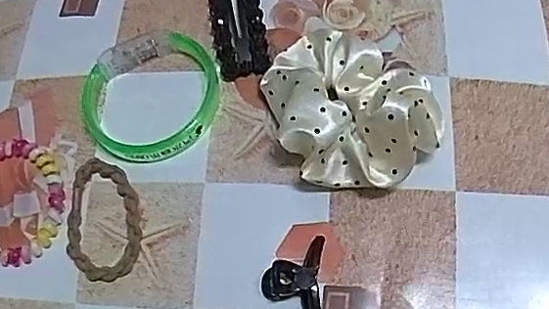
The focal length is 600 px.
<question>Width of the scrunchie at (357, 121) please.
a: 4.4 in
b: 1.8 in
c: 2.8 in</question>
<answer>c</answer>
<question>How much distance separates the camera from the scrunchie at (357, 121)?
a: 7.0 in
b: 3.1 in
c: 4.6 in
d: 10.6 in</question>
<answer>d</answer>
